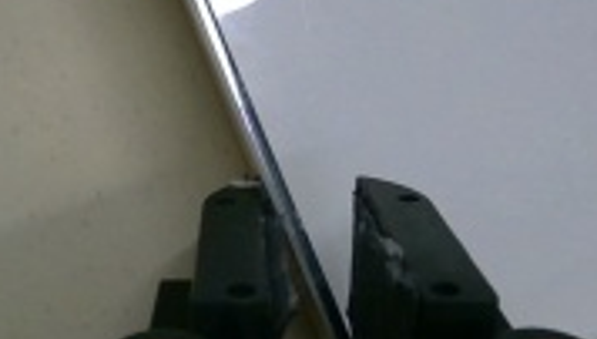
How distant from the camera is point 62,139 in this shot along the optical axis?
0.105m

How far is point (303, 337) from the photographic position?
0.332 feet

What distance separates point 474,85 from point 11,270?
0.307 ft

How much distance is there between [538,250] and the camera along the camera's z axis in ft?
0.464

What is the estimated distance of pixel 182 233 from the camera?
110 mm

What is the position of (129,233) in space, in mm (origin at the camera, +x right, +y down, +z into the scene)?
(-25, 9, 106)

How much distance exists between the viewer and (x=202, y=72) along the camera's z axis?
119 millimetres

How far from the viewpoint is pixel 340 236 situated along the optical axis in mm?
111

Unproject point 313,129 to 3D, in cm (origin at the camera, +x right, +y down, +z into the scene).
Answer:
(0.2, -0.6, 11.5)

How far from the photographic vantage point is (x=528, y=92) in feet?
0.500

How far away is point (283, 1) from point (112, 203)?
0.049 m

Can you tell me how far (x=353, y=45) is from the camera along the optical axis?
0.136m

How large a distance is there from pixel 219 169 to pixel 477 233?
4.6 cm

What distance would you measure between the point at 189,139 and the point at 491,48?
70 millimetres

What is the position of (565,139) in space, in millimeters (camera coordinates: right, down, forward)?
(54, -6, 153)

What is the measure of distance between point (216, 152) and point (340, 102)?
0.071 ft

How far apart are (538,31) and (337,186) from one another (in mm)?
70

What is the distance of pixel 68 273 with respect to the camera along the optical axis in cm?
10.0
